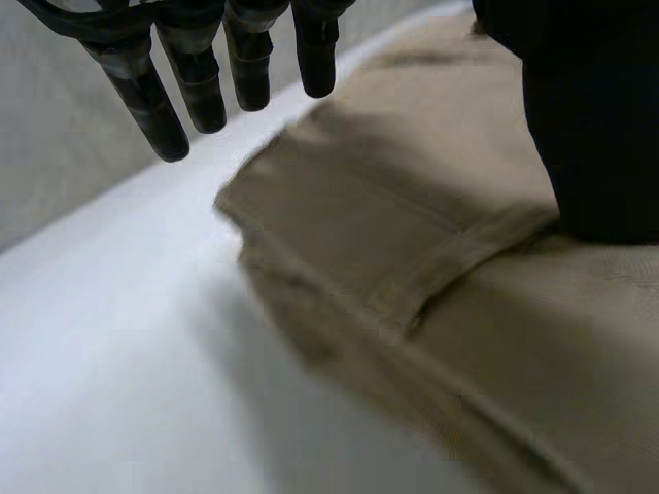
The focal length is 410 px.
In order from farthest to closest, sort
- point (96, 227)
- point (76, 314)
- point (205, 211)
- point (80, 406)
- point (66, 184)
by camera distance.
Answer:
1. point (66, 184)
2. point (96, 227)
3. point (205, 211)
4. point (76, 314)
5. point (80, 406)

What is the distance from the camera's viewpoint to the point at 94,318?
10.36 inches

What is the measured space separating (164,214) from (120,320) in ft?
0.50

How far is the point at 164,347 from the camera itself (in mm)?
216

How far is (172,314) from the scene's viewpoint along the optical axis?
0.775 ft

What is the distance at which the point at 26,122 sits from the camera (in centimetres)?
49.1

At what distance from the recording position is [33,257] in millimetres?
432

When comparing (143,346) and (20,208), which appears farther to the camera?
(20,208)

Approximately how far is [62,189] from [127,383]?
0.44 m

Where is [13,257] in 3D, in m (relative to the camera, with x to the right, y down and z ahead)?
(-0.368, 0.009, 0.465)

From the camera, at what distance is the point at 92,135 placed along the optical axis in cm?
53.4

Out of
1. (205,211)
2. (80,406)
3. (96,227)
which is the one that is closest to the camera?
(80,406)

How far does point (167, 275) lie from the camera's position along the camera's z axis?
274 mm

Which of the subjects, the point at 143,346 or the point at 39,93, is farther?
the point at 39,93

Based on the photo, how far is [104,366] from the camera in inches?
8.58

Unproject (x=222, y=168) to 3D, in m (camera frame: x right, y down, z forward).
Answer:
(-0.112, -0.086, 0.422)

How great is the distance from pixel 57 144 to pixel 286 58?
1.207 feet

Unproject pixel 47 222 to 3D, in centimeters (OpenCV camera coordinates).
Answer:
(-37.4, -3.7, 53.1)

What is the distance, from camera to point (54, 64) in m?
0.49

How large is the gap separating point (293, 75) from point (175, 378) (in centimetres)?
60.5

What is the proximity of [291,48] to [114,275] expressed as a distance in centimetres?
51.9

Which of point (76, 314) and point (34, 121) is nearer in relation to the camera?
point (76, 314)

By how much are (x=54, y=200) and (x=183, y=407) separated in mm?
474
